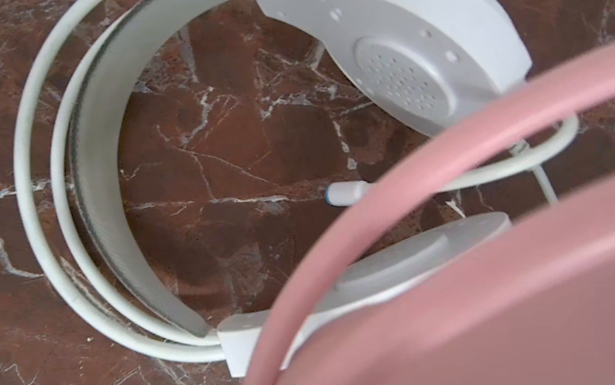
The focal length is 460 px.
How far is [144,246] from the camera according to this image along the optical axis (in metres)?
0.24

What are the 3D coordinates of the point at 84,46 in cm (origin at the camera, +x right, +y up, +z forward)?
(-12.4, 7.5, 23.7)

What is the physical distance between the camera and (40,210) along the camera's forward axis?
227mm

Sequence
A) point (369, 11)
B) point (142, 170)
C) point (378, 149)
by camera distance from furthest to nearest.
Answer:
point (378, 149) → point (142, 170) → point (369, 11)

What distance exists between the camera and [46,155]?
0.23 m

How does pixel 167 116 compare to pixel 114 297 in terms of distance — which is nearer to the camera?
pixel 114 297

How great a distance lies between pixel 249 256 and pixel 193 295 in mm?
36

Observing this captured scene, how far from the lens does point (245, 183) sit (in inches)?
9.86

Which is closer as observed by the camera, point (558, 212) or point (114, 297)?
point (558, 212)

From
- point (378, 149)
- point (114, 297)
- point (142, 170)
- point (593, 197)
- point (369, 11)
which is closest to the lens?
point (593, 197)

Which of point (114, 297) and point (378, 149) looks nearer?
point (114, 297)

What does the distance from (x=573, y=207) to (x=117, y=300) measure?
0.22 metres

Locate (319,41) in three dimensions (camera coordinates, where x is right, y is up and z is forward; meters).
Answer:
(0.005, 0.080, 0.265)

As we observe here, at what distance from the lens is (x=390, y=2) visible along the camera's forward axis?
175mm

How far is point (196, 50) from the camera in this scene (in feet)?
0.82

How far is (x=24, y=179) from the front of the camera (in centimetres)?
19.0

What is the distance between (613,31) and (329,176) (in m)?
0.19

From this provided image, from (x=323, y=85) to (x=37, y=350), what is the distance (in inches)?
8.05

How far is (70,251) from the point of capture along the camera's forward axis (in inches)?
8.99

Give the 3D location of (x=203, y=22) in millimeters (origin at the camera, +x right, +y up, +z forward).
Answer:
(-60, 89, 251)

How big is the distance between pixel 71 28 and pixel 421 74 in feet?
0.52

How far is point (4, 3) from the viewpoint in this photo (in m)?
0.23

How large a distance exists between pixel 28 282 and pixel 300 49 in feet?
0.62
